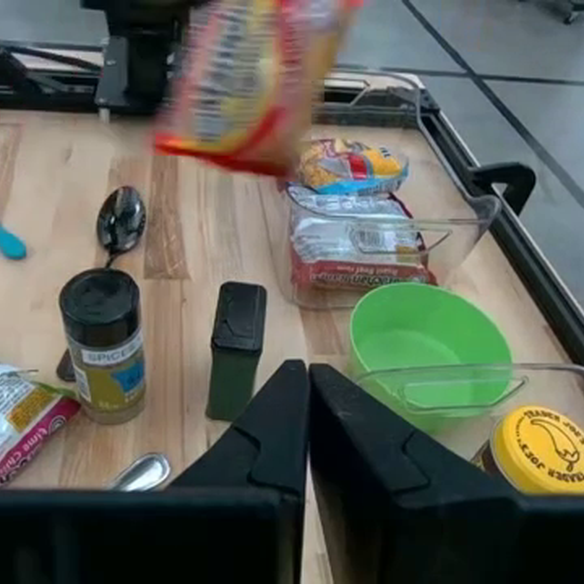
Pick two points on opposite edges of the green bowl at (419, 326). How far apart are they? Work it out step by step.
Real size ≈ 11.7 cm
Opposite edges: (359, 304), (494, 401)
Apparent size = √((494 - 359)² + (401 - 304)²) = 166 px
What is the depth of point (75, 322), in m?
0.285
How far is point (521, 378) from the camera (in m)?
0.378
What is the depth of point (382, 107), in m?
0.697
